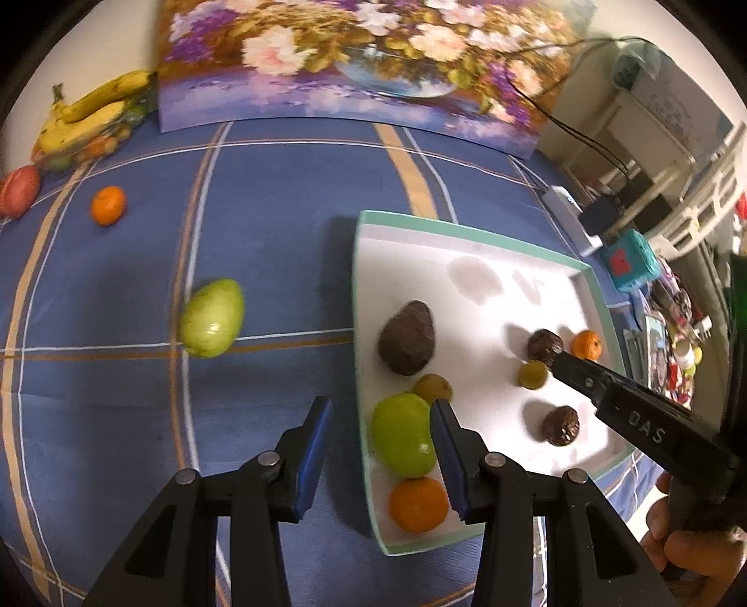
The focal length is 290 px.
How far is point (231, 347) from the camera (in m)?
0.17
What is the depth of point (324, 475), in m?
0.16
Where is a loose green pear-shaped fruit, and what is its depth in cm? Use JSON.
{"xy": [213, 318], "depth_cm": 14.2}
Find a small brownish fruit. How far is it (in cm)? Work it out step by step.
Pixel: (432, 388)
Opposite edges: (419, 378), (450, 400)
Span in pixels = √((450 − 419)² + (400 − 378)²) = 38 px
True span ≈ 2.4 cm
Depth = focal length × true span / span in pixels = 290 × 2.4 / 38 = 18.3 cm
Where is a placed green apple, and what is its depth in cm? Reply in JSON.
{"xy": [402, 441], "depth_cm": 14.1}
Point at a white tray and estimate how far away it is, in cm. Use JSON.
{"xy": [467, 234], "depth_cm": 23.3}
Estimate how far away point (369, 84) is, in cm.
26.7
